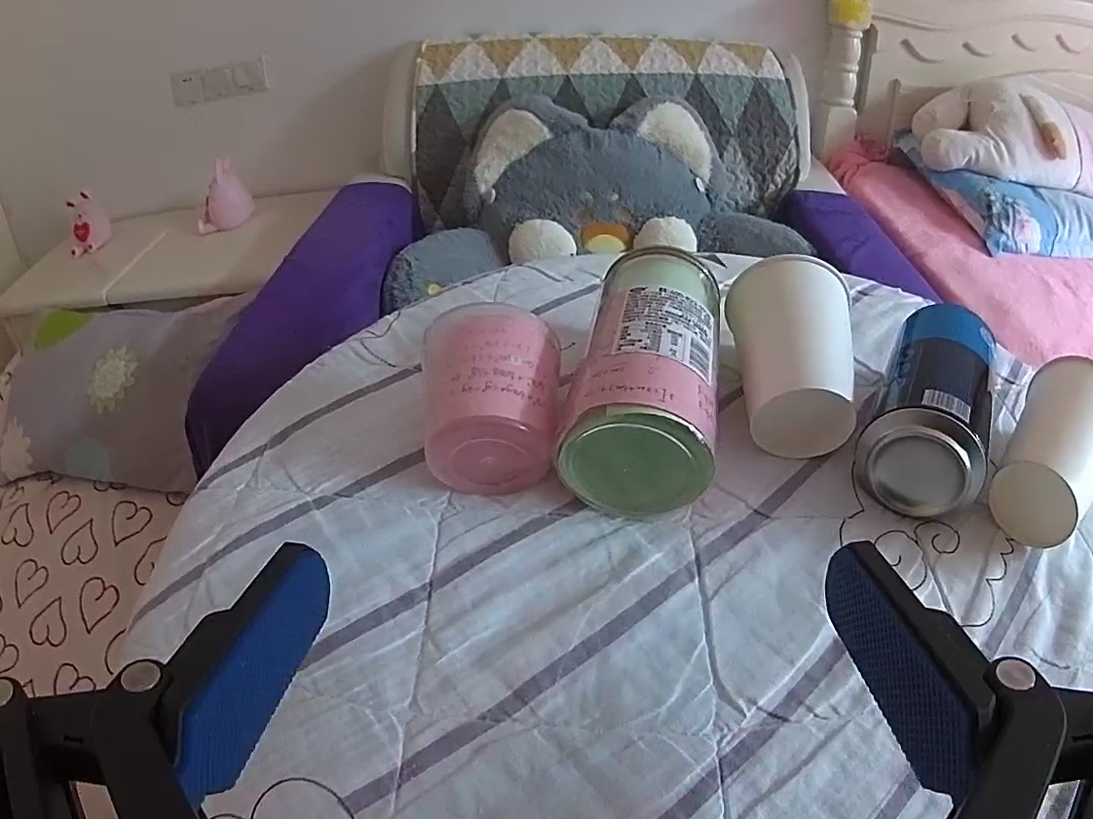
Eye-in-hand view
In standard image coordinates, where y grows downward, which of the grey plush toy or the pink cup has the larger y value?
The pink cup.
If the screen darkens row by row starting at the top, which of the pink cup or the grey plush toy goes dark first?
The grey plush toy.
